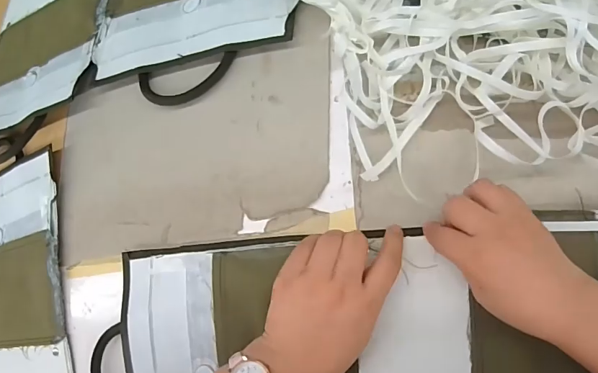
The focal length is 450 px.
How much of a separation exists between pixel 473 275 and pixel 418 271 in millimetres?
65

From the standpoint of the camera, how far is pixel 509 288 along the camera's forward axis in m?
0.258

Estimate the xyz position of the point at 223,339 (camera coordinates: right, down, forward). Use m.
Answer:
(-0.067, 0.128, 0.362)

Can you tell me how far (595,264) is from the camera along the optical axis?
0.976 ft

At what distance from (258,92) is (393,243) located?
0.639ft

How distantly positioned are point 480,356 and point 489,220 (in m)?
0.113

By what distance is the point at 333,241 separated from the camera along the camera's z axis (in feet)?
1.018

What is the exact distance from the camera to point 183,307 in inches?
14.68

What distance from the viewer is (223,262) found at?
0.376 meters

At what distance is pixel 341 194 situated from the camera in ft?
1.220

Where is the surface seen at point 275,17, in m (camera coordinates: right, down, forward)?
(-0.026, -0.168, 0.415)

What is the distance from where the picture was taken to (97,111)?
464 millimetres

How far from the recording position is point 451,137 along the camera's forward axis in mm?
359

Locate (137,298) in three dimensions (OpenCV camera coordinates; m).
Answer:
(-0.152, 0.096, 0.384)

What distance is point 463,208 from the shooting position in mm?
293
